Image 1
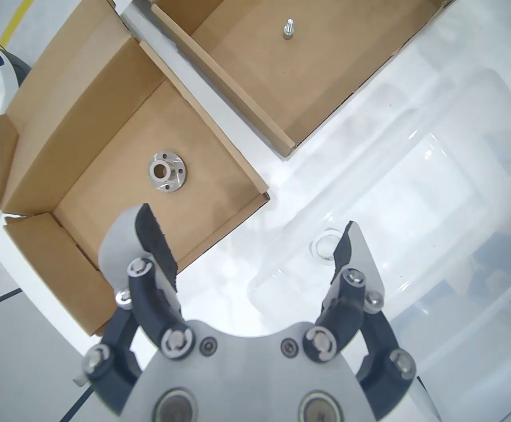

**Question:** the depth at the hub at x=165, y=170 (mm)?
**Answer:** 262 mm.

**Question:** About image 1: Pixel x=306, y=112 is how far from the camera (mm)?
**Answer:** 238 mm.

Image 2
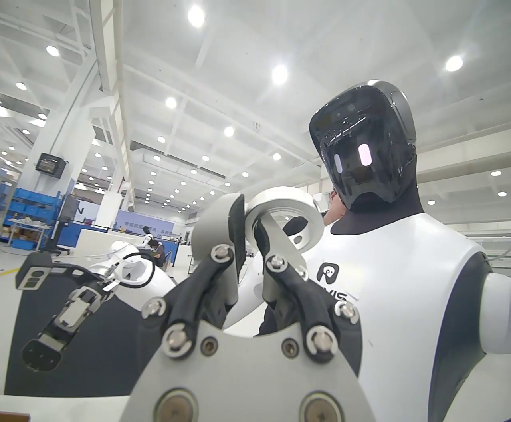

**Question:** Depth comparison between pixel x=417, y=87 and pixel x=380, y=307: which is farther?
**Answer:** Pixel x=417, y=87.

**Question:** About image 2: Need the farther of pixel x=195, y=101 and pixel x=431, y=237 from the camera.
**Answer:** Pixel x=195, y=101.

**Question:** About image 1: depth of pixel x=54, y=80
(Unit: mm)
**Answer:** 203 mm.

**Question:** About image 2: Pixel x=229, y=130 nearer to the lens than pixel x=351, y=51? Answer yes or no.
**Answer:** No.

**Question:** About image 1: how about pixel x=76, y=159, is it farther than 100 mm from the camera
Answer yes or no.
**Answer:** Yes.

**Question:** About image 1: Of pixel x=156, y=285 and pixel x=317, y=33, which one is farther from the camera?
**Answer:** Pixel x=317, y=33.

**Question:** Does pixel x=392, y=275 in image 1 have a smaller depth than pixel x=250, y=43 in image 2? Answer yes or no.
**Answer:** Yes.

